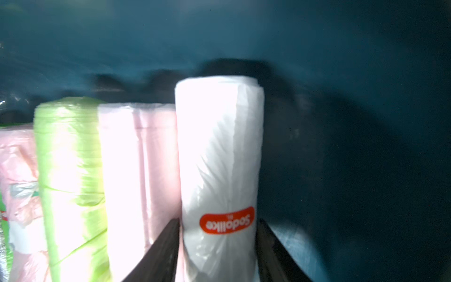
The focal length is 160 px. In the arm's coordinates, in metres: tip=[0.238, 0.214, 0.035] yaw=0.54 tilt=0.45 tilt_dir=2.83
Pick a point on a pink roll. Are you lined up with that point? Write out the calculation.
Pink roll: at (139, 158)
Going straight down, the gripper lands at: (219, 228)
Error right in the picture ≈ -0.033 m
Error up in the picture ≈ 0.043 m
Picture right, in the arm's axes = (cos(yaw), sin(yaw)) = (cos(0.54), sin(0.54)) = (0.858, 0.514)
Picture up, in the arm's axes = (-sin(yaw), cos(yaw)) = (-0.514, 0.858)
Move = error right × picture right + error up × picture up = -0.033 × (0.858, 0.514) + 0.043 × (-0.514, 0.858) = (-0.050, 0.020) m
Goal = tip + move = (0.238, 0.214) + (-0.050, 0.020) = (0.188, 0.234) m
Distance to move = √((-0.050)² + 0.020²) = 0.054 m
Lined up (within 0.02 m)? 0.054 ≥ 0.02, so no
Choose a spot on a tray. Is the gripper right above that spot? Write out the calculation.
Tray: at (341, 122)
Going straight down, the gripper lands at: (219, 228)
Error right in the picture ≈ 0.062 m
Error up in the picture ≈ 0.060 m
Picture right, in the arm's axes = (cos(yaw), sin(yaw)) = (cos(0.54), sin(0.54)) = (0.858, 0.514)
Picture up, in the arm's axes = (-sin(yaw), cos(yaw)) = (-0.514, 0.858)
Move = error right × picture right + error up × picture up = 0.062 × (0.858, 0.514) + 0.060 × (-0.514, 0.858) = (0.022, 0.083) m
Goal = tip + move = (0.238, 0.214) + (0.022, 0.083) = (0.260, 0.297) m
Distance to move = √(0.022² + 0.083²) = 0.086 m
Lined up (within 0.02 m)? 0.086 ≥ 0.02, so no
